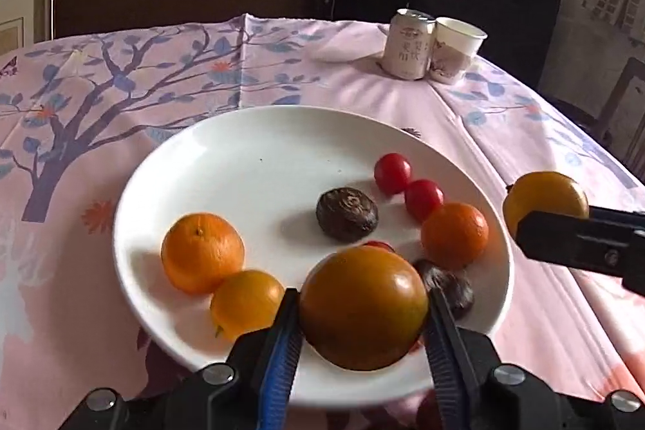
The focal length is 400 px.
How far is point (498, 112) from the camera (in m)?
0.494
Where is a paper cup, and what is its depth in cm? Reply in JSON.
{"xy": [458, 42], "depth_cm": 50.1}
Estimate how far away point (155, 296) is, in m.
0.188
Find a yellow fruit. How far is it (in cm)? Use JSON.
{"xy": [247, 300], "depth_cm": 18.2}
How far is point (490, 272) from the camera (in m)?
0.246
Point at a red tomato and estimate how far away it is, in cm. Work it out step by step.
Pixel: (391, 170)
Edge pixels: (379, 187), (406, 159)
Span in the image = sqrt((406 - 379)**2 + (187 - 159)**2) = 39 px
Actual span ~ 3.0 cm
Depth = focal length * actual span / span in the image = 400 * 3.0 / 39 = 30.8 cm
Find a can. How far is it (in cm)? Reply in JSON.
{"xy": [408, 45], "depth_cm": 49.8}
